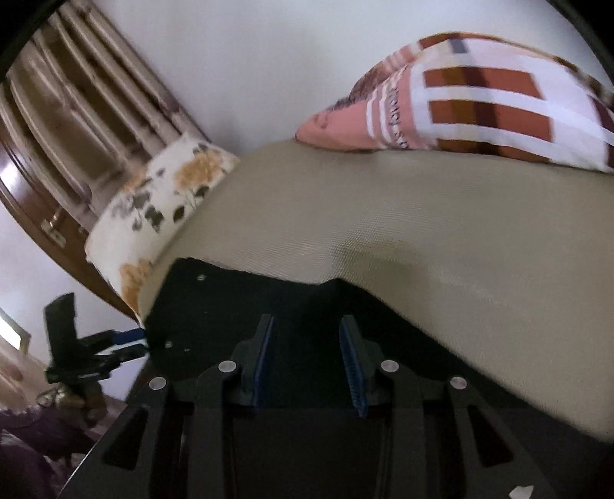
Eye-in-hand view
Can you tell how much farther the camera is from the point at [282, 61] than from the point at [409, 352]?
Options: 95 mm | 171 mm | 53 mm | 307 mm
307 mm

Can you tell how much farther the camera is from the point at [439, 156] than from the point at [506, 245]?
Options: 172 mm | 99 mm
99 mm

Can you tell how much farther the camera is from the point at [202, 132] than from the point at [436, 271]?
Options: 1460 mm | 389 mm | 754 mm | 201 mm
754 mm

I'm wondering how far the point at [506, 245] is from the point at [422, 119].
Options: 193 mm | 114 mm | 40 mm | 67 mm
193 mm

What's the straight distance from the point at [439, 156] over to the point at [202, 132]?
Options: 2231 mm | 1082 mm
1082 mm

